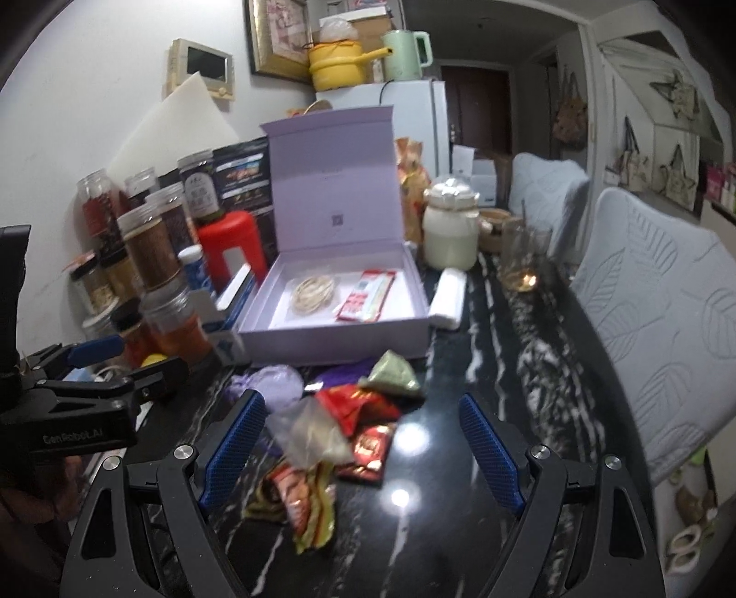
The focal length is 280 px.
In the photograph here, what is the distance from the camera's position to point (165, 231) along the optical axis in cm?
27.9

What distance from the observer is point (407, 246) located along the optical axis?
0.480 m

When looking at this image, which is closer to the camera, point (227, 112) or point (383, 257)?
point (383, 257)

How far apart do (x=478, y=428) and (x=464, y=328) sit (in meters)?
0.286

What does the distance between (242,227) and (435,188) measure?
0.308 metres

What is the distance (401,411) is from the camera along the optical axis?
0.891ft

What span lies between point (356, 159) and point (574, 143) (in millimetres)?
2097

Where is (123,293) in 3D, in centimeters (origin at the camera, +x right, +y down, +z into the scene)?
(-38.2, -3.3, 33.3)

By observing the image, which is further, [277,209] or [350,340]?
[277,209]

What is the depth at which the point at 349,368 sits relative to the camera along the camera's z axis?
1.057 feet

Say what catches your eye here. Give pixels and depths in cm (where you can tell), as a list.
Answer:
- lilac drawstring pouch (276, 384): 27.8 cm
- brown snack wrapper (299, 502): 15.7 cm
- clear bag (311, 433)
- green sachet (391, 373): 27.1 cm
- open lilac box (350, 341): 31.5 cm
- red sachet (368, 301): 41.2 cm

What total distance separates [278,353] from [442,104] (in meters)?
1.052

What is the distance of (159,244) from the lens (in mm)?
271

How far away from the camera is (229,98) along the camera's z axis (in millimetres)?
524

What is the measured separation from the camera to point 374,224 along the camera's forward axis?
0.466 m

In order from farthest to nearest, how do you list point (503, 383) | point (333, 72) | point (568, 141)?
point (568, 141), point (333, 72), point (503, 383)

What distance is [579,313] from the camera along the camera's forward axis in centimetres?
35.8

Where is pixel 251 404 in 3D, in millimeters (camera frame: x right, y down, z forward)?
(-44, 36, 103)
